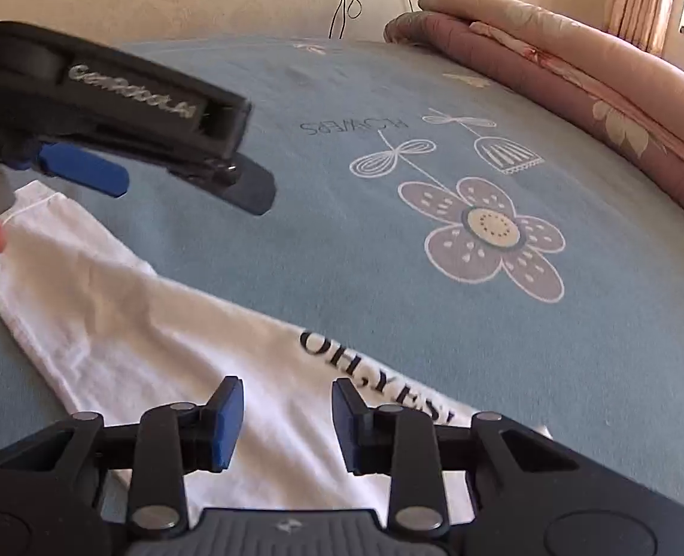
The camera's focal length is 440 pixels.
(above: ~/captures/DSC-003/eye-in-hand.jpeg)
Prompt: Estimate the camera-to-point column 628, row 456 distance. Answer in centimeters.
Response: Around 22.2 cm

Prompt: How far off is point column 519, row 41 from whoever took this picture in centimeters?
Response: Around 80.9 cm

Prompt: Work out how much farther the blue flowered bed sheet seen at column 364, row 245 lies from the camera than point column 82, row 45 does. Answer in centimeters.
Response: Around 23.9 cm

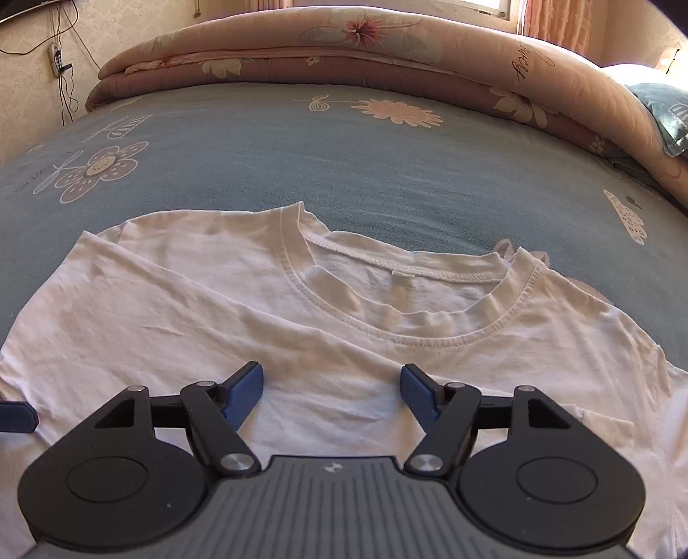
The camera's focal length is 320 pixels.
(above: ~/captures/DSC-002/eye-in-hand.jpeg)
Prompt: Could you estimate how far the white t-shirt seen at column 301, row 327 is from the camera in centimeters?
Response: Around 17.3 cm

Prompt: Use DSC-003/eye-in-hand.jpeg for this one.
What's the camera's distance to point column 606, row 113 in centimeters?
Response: Around 67.4 cm

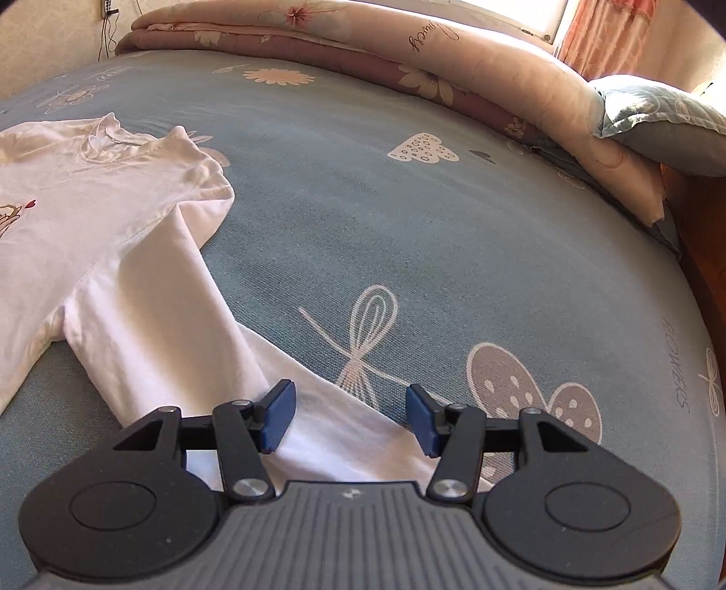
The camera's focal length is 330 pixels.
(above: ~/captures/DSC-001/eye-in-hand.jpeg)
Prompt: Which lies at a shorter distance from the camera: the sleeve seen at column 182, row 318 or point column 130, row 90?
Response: The sleeve seen at column 182, row 318

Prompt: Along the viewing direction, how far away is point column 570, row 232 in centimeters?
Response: Around 33.7 cm

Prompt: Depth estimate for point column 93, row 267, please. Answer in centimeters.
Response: Around 16.7 cm

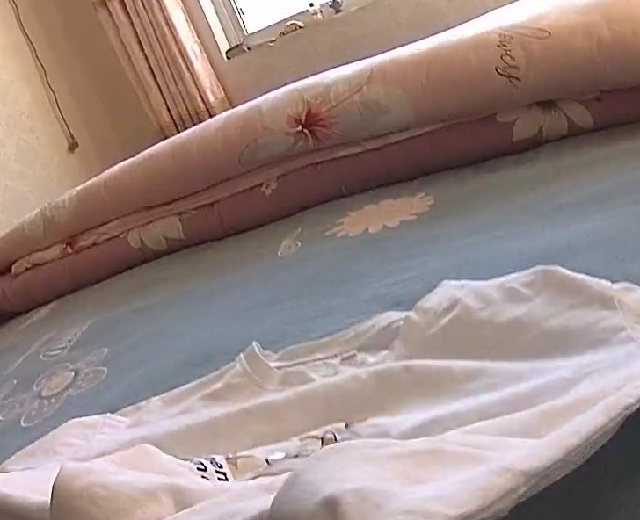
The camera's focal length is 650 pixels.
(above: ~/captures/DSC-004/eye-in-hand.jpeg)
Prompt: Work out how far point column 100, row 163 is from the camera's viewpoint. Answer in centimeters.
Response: Around 285.8 cm

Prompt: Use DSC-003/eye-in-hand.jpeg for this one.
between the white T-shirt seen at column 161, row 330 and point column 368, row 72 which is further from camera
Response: Point column 368, row 72

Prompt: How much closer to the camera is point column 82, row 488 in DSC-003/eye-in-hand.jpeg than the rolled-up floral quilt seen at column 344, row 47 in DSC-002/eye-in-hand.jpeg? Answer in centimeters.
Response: 48.1 cm

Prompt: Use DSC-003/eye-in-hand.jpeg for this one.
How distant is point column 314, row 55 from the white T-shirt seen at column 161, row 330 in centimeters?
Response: Around 69.5 cm

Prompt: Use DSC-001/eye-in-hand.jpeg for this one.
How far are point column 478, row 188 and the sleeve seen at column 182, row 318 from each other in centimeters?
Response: Around 33.0 cm

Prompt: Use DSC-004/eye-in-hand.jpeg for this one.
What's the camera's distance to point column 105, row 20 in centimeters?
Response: Around 268.2 cm

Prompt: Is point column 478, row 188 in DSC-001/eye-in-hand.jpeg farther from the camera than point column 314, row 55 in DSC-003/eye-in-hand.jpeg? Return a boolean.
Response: False

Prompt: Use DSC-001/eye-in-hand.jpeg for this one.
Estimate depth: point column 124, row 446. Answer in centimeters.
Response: Around 6.3 cm

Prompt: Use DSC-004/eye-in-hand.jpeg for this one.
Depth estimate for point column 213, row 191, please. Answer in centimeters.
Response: Around 117.7 cm

